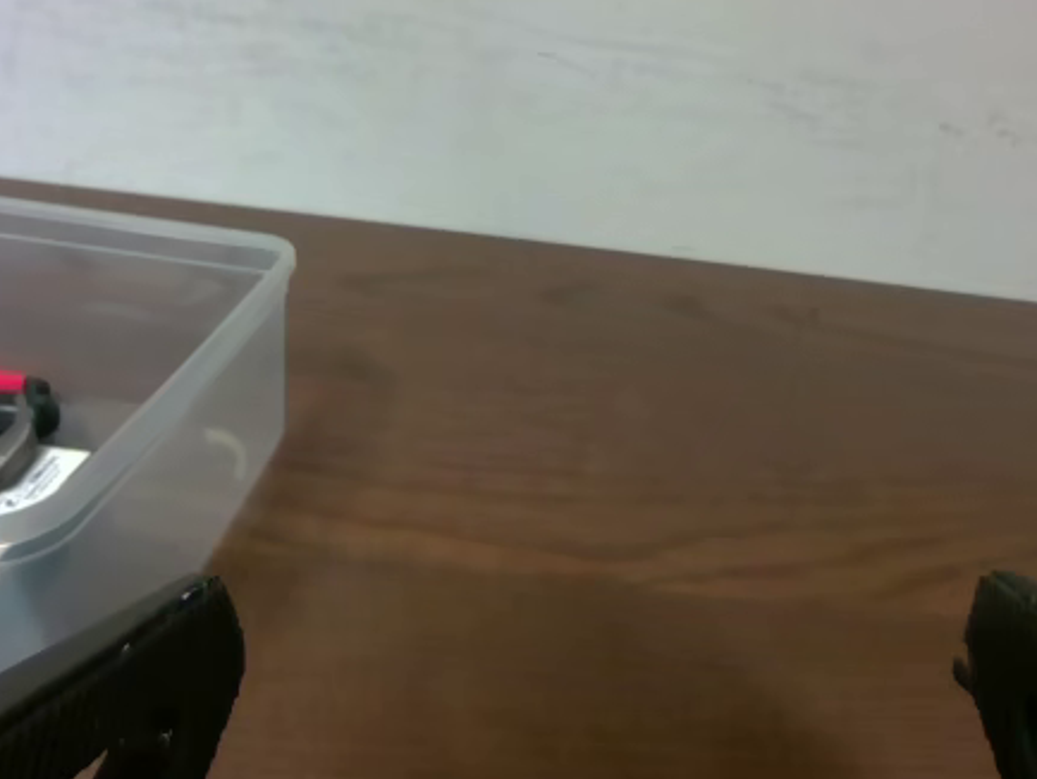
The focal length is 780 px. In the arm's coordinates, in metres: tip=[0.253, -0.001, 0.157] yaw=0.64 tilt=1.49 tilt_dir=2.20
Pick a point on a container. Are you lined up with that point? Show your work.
Container: pixel (125, 307)
Spot straight below the gripper: below the image
Error right in the image ≈ -0.206 m
Error up in the image ≈ 0.253 m
Image right, in the arm's axes = (cos(yaw), sin(yaw)) = (cos(0.64), sin(0.64)) = (0.802, 0.597)
Image up, in the arm's axes = (-sin(yaw), cos(yaw)) = (-0.597, 0.802)
Move = error right × image right + error up × image up = -0.206 × (0.802, 0.597) + 0.253 × (-0.597, 0.802) = (-0.316, 0.080) m
New position = tip + move = (0.253, -0.001) + (-0.316, 0.080) = (-0.063, 0.079) m
Distance to move = √((-0.316)² + 0.080²) = 0.326 m
Lined up (within 0.02 m)? 0.326 ≥ 0.02, so no
